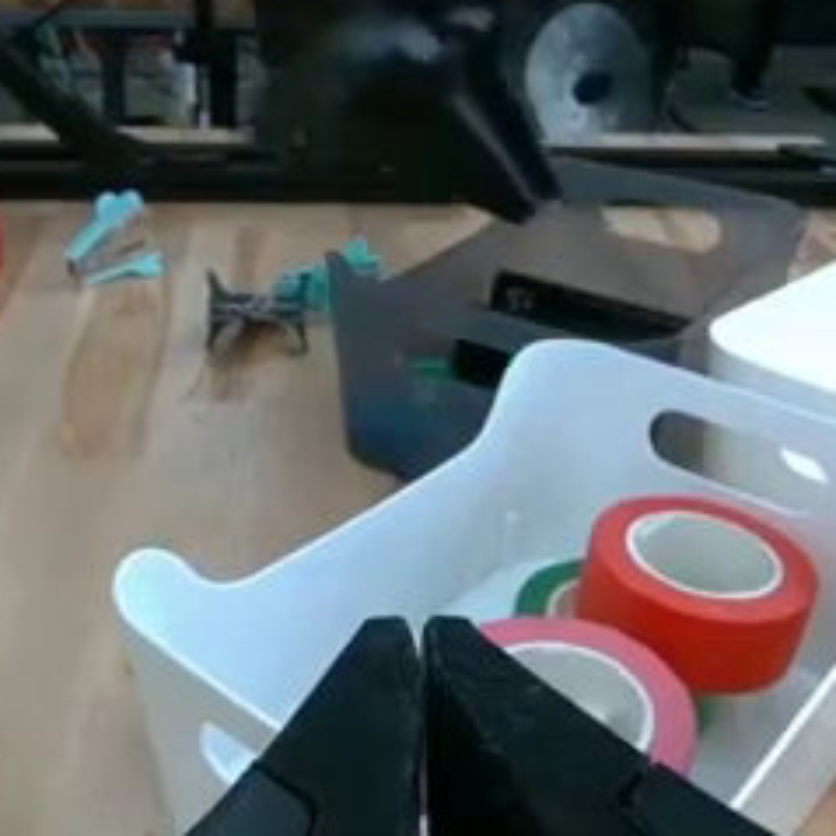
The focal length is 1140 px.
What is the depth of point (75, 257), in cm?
60.5
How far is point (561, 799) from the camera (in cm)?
7.1
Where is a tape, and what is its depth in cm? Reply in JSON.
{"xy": [701, 582], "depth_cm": 30.9}
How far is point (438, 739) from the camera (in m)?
0.09
